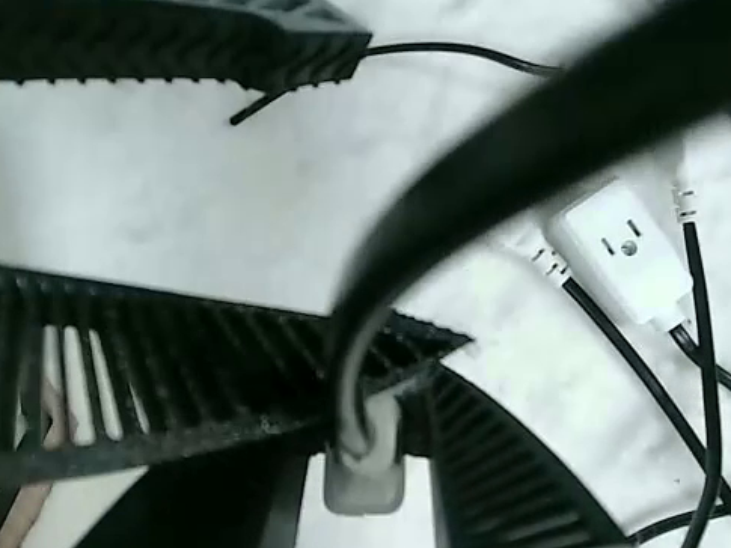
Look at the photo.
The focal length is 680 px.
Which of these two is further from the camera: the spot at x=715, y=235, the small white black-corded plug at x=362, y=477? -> spot at x=715, y=235
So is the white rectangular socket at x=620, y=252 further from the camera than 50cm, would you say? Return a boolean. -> False
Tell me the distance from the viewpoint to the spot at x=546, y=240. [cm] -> 24.3
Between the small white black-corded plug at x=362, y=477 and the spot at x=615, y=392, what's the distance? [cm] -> 15.5
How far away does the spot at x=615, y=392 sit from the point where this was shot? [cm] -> 24.4
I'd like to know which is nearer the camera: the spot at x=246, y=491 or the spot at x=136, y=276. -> spot at x=246, y=491
